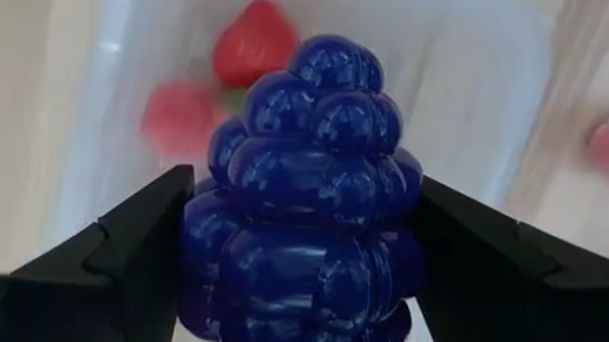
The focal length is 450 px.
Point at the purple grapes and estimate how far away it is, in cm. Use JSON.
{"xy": [312, 204], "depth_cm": 7.6}
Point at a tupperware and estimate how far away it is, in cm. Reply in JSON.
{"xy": [475, 24], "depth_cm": 17.2}
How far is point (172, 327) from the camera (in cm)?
8.5
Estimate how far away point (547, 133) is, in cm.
18.2
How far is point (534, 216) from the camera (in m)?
0.189
